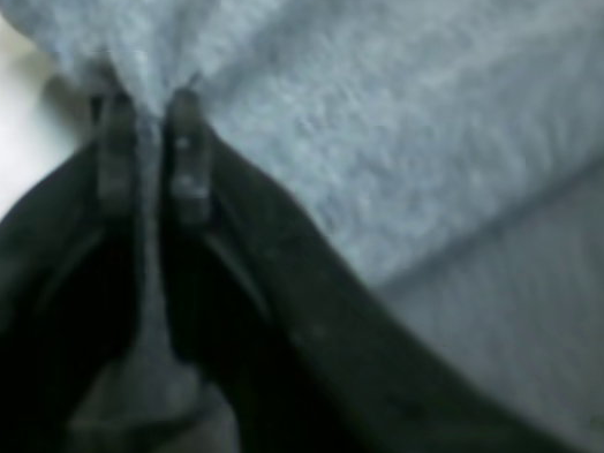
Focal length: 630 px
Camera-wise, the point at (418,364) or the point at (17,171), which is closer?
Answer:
the point at (418,364)
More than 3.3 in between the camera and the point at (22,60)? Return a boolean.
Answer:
true
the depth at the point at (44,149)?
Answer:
approximately 6.0 in
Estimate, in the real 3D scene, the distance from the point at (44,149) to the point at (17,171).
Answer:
approximately 0.4 in
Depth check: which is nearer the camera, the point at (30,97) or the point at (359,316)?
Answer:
the point at (359,316)
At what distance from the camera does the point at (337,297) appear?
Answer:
approximately 2.9 in
